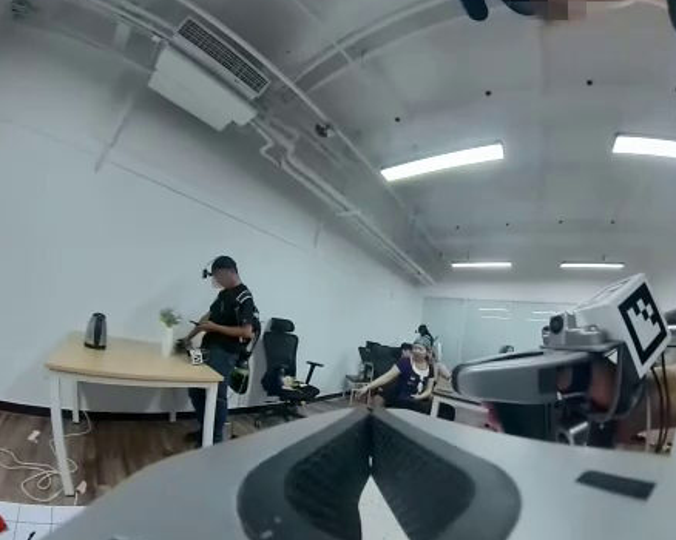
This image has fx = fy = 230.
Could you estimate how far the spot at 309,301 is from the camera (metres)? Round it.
3.2
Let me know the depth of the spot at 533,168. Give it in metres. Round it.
2.5
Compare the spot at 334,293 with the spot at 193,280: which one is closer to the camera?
spot at 193,280
